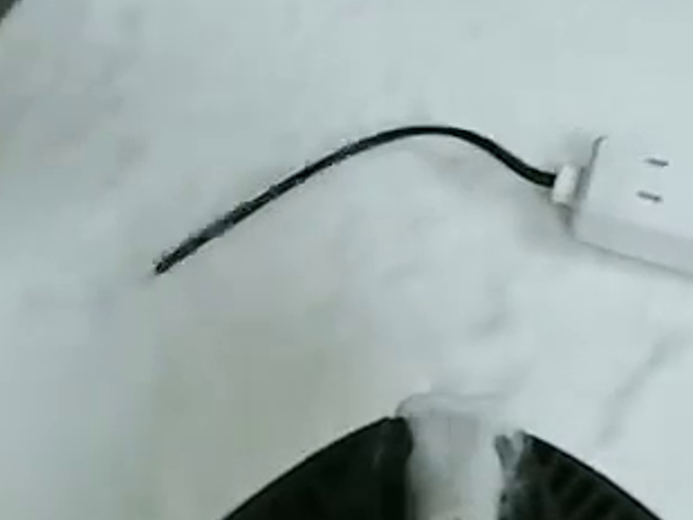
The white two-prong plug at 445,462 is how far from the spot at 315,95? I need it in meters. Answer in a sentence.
The Euclidean distance from the spot at 315,95 to the white two-prong plug at 445,462 measures 0.218 m.
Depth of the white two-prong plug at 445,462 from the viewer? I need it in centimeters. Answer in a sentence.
The estimated depth of the white two-prong plug at 445,462 from the camera is 12.0 cm.
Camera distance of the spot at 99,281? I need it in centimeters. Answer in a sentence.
The spot at 99,281 appears at a camera distance of 29.5 cm.
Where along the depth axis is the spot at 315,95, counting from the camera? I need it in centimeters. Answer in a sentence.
The spot at 315,95 appears at a camera distance of 32.4 cm.
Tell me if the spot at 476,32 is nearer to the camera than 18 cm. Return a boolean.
false
